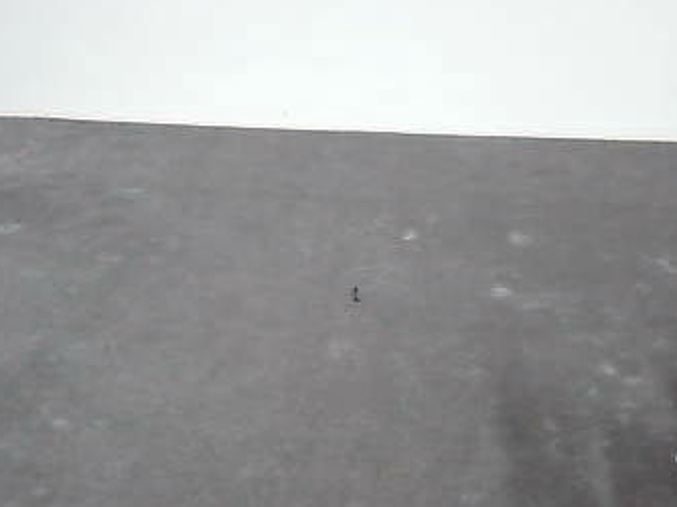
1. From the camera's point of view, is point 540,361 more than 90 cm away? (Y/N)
N
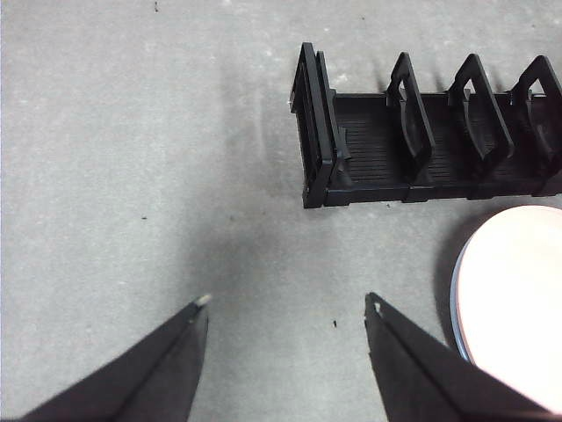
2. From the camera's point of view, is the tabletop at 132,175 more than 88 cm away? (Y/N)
N
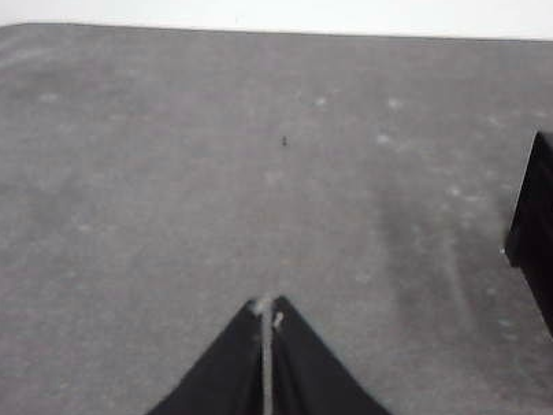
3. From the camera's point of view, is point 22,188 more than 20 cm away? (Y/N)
Y
